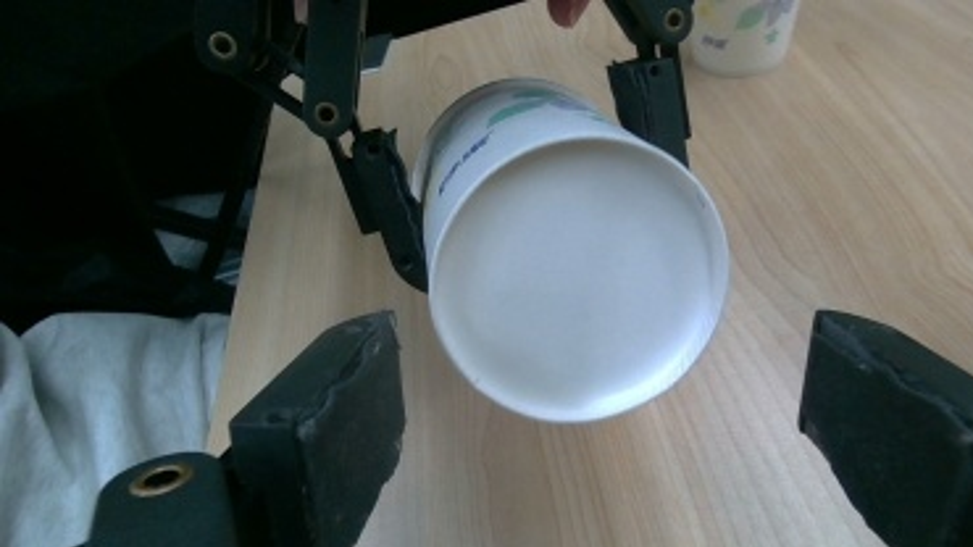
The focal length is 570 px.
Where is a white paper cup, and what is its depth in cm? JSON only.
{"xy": [579, 243], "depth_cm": 10.8}
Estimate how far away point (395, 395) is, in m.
0.092
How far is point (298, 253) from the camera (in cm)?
30.0
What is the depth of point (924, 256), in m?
0.226
